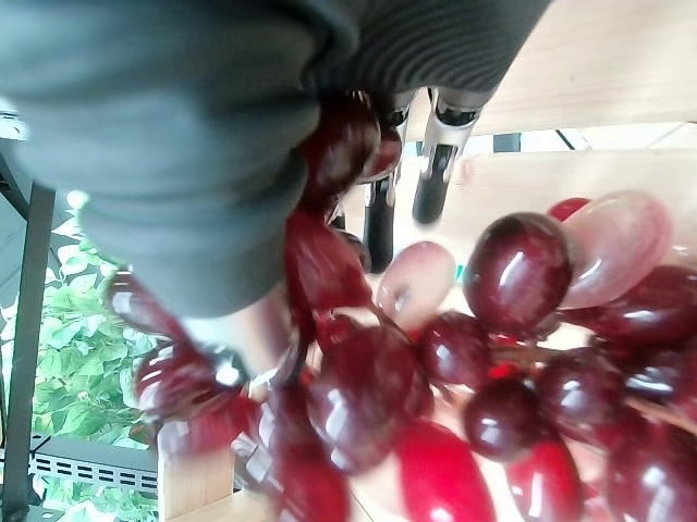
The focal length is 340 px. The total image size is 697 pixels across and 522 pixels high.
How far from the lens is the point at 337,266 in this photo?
0.083 metres

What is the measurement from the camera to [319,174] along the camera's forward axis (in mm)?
82

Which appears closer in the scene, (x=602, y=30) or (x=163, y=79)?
(x=163, y=79)

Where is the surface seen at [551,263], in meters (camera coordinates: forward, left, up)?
(0.074, -0.047, 0.003)

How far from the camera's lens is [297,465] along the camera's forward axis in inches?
3.39

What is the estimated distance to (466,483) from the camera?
0.303ft

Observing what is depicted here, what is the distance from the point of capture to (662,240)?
0.078 metres

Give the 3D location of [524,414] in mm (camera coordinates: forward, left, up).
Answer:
(85, -47, -34)

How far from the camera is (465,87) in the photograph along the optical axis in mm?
81

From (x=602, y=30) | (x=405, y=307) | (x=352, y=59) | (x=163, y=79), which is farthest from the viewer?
(x=602, y=30)

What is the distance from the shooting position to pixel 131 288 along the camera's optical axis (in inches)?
3.24

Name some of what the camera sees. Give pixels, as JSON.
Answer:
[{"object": "red grapes", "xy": [490, 359]}]

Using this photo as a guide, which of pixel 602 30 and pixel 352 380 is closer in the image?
pixel 352 380

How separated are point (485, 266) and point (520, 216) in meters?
0.014

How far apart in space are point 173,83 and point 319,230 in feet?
0.153

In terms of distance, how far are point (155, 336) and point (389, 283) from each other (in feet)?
0.225

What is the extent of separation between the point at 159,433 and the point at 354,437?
0.047 meters

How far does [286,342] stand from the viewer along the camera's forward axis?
7.8 centimetres
